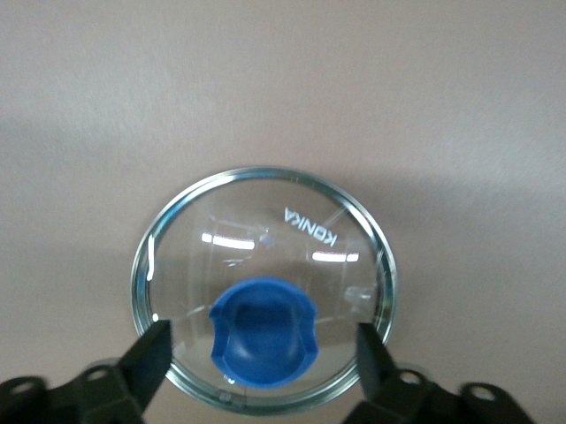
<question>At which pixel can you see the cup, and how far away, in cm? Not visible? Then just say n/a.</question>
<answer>n/a</answer>
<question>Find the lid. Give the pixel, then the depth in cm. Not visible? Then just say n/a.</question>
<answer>(x=264, y=230), 22.2 cm</answer>
